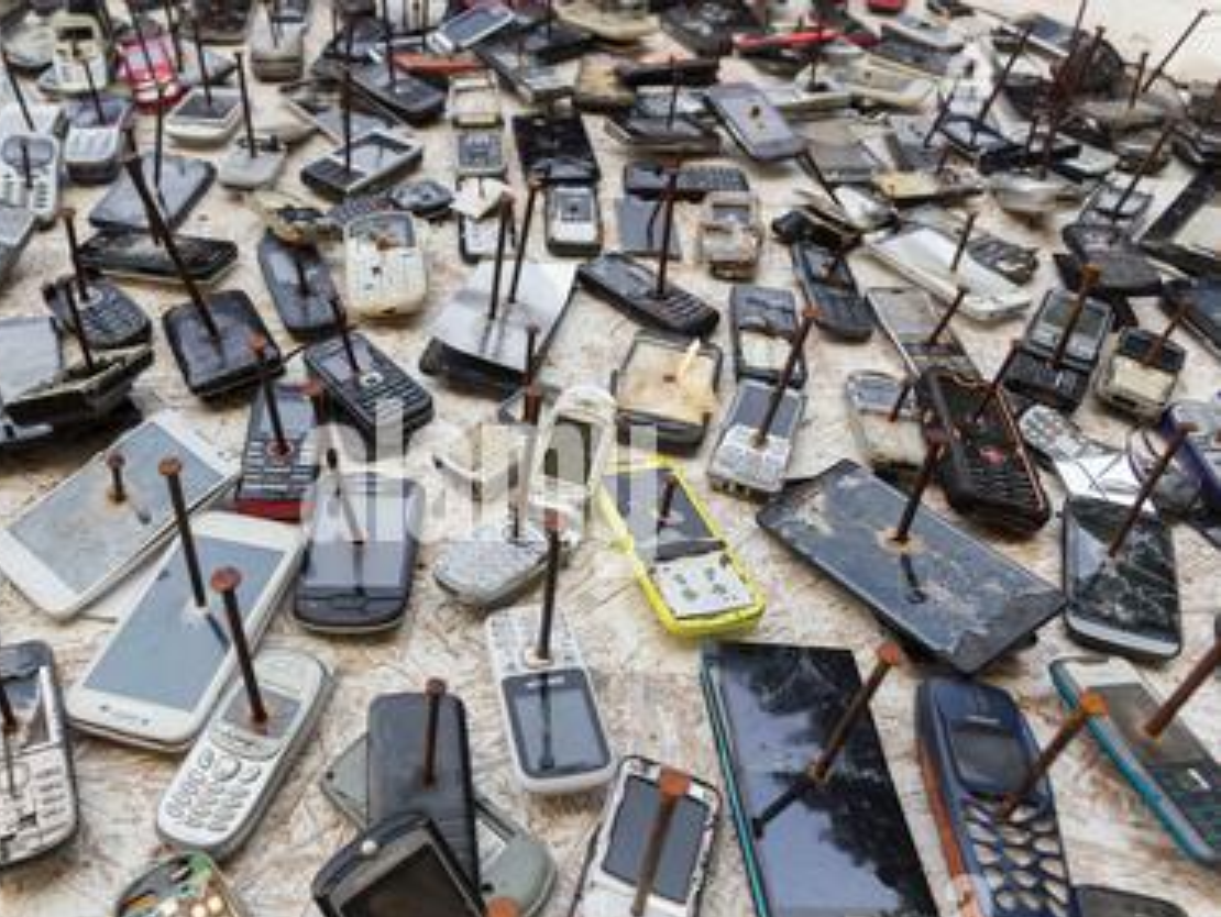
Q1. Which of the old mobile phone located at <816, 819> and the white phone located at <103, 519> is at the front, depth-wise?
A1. The old mobile phone, by the look of it.

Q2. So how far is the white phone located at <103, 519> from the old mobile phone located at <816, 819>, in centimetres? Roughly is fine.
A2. Somewhere around 33 centimetres.

